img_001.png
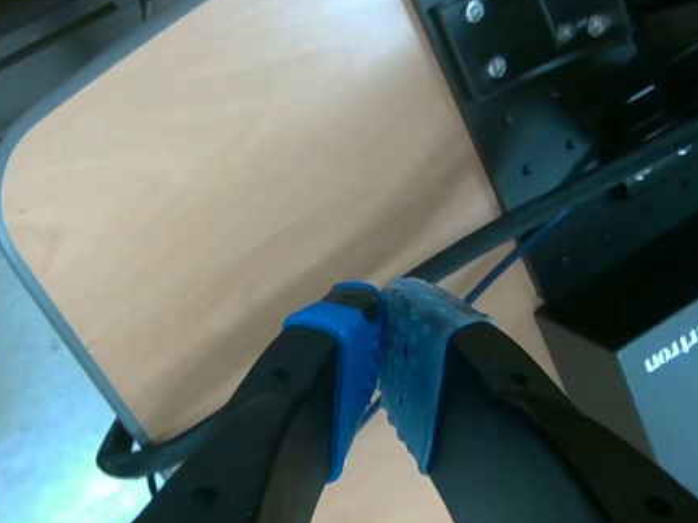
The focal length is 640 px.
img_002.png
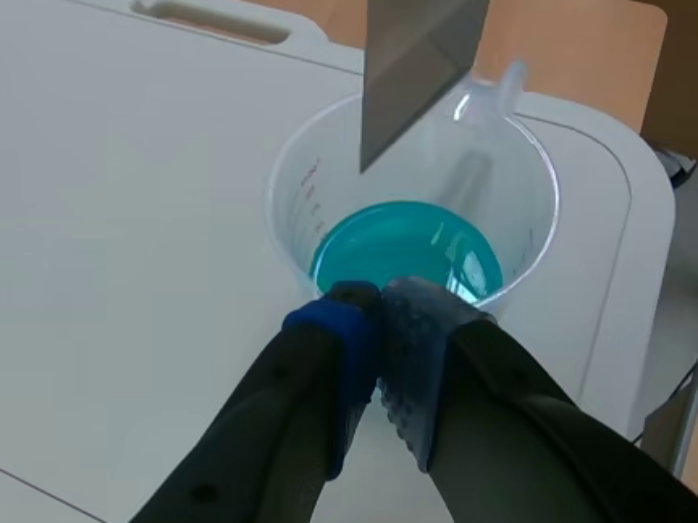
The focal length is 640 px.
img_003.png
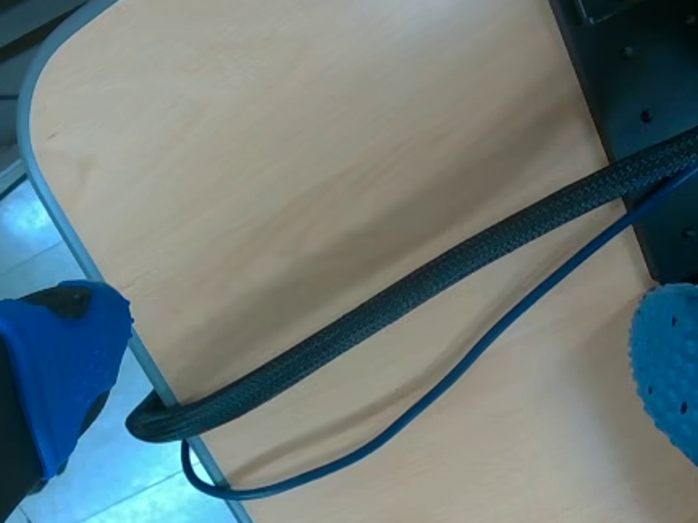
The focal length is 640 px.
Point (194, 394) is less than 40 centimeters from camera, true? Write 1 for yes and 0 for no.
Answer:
1
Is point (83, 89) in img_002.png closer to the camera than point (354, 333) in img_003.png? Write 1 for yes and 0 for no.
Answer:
0
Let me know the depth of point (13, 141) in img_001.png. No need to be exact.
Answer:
29 centimeters.
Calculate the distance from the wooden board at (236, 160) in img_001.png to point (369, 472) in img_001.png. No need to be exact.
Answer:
20 centimeters.
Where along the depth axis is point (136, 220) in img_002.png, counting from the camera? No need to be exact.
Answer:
32 centimeters.
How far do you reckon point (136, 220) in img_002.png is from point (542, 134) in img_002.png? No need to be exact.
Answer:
21 centimeters.
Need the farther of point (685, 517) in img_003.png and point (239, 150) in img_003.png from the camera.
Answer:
Point (685, 517) in img_003.png.
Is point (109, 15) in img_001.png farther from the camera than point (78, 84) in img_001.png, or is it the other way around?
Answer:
Point (109, 15) in img_001.png.
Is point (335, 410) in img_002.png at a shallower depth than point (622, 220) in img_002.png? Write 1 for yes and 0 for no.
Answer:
1
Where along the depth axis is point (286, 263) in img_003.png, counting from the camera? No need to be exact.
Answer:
29 centimeters.
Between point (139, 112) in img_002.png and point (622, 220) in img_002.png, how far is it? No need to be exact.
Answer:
26 centimeters.
